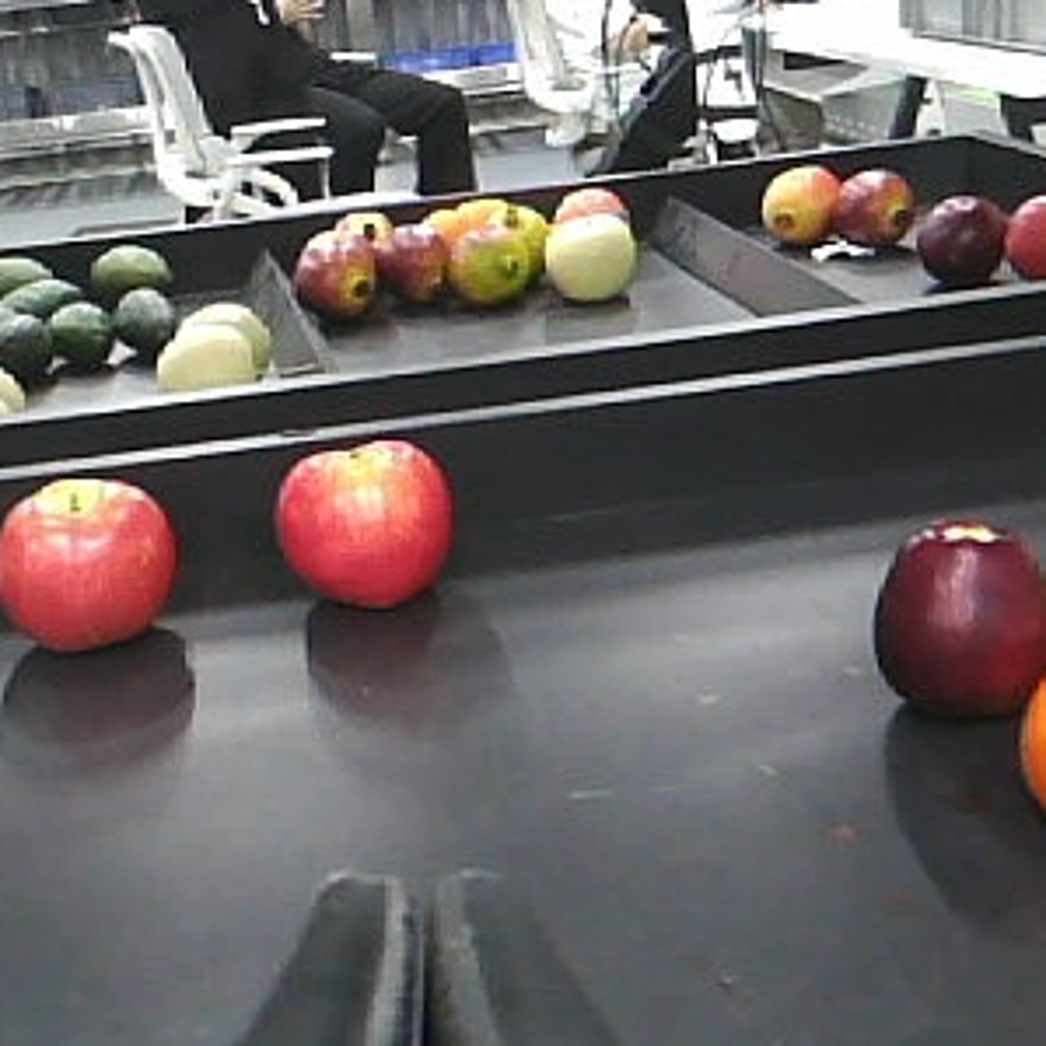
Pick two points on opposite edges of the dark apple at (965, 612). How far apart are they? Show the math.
Real size ≈ 8.1 cm
Endpoints: (965, 523), (965, 715)
Apparent size = 715 − 523 = 192 px
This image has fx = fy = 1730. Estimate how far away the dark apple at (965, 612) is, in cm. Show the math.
Depth = focal length × real size / apparent size = 1730 × 8.1 / 192 = 73.0 cm
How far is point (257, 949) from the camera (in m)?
0.634
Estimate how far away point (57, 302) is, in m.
1.630
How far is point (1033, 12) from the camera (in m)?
2.401
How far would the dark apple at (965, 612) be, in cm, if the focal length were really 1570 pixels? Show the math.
Depth = focal length × real size / apparent size = 1570 × 8.1 / 192 = 66.2 cm
